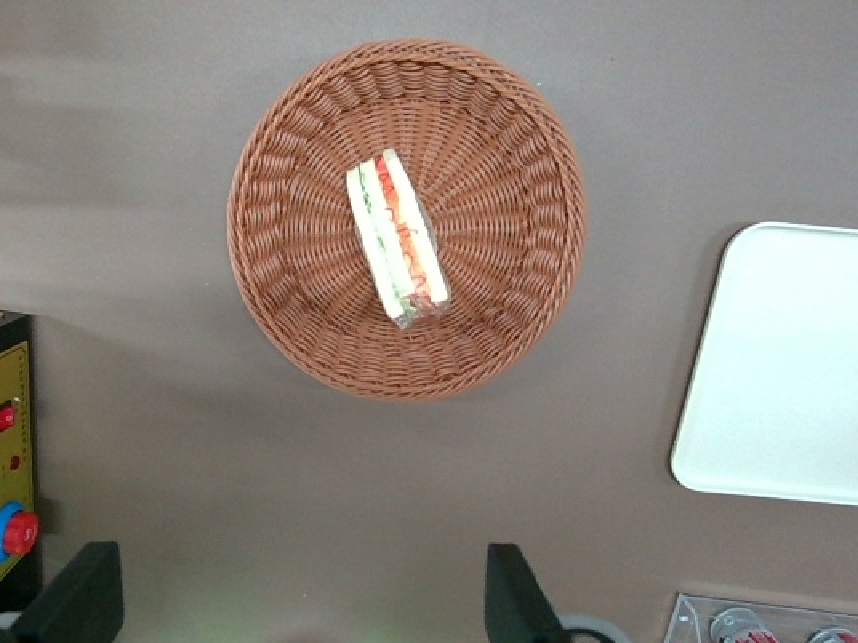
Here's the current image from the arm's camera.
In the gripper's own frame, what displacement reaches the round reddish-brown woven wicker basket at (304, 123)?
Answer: left: 0.027 m, then up: 0.181 m, then forward: 0.383 m
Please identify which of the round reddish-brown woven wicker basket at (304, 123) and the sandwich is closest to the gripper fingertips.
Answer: the sandwich
